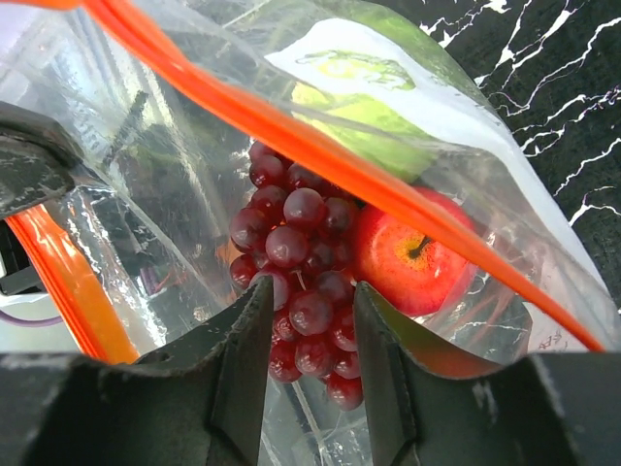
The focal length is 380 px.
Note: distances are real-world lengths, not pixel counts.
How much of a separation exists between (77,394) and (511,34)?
11.41 inches

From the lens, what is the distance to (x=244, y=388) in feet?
0.290

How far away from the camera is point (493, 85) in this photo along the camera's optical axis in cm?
24.6

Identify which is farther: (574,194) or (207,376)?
(574,194)

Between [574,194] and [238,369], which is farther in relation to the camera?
[574,194]

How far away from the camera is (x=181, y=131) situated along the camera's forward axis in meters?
0.349

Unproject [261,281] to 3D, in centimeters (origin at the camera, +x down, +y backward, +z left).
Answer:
(1.6, -13.8, 1.9)

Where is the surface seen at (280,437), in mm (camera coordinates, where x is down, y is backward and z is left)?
(181, -341, 30)

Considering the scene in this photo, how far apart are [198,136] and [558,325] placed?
317 millimetres

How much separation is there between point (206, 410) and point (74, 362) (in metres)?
0.032

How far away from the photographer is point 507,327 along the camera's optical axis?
25.1cm

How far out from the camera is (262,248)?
20.3 centimetres

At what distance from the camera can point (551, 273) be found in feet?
0.787

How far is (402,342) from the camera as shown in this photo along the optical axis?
3.29 inches

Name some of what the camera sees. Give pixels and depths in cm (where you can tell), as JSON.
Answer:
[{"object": "dark purple grapes", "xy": [291, 218], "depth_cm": 19.6}, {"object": "pale green cabbage", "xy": [369, 126]}, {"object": "red tomato", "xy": [412, 252], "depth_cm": 21.4}]

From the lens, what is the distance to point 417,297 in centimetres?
21.6

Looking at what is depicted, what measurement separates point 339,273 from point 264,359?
0.271ft

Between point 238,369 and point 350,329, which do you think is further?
point 350,329
